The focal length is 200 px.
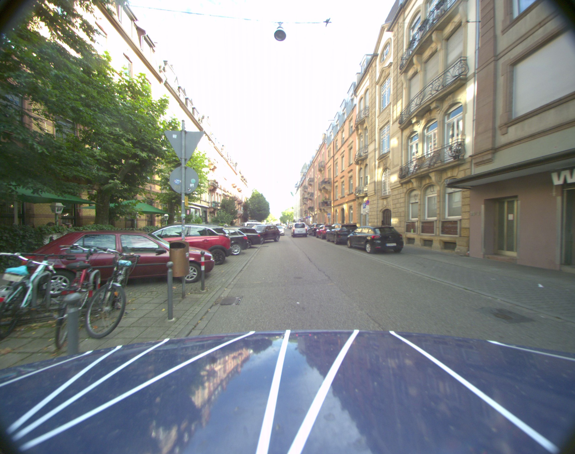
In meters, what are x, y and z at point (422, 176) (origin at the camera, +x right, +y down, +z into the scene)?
(7.29, -2.86, 10.98)

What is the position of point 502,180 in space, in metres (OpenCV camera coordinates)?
(7.20, -1.63, 6.79)

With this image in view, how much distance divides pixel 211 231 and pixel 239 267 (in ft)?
5.90

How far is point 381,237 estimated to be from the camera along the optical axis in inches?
386

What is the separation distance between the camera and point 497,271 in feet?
21.5

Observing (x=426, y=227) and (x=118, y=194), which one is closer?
(x=118, y=194)

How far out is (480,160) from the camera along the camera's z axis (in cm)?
815

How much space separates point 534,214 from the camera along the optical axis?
6.46 metres

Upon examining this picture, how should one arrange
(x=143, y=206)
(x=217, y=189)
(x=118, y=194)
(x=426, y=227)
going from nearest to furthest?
(x=118, y=194)
(x=426, y=227)
(x=143, y=206)
(x=217, y=189)

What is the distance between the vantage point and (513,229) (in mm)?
7336

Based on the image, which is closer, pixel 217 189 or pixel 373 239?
pixel 373 239

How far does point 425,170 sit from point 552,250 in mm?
6655

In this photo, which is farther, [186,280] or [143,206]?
[143,206]

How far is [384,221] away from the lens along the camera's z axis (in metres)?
16.6

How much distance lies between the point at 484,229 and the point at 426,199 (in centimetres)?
409

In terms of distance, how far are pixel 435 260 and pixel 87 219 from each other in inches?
751

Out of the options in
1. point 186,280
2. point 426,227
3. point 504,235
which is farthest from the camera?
point 426,227

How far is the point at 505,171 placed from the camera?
6.14 metres

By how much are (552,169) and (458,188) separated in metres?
2.81

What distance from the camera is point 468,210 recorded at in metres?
8.78

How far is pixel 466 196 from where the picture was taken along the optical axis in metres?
8.92

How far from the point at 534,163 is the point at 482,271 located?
11.1ft

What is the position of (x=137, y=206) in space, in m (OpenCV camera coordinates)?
(-9.17, -1.39, 12.28)
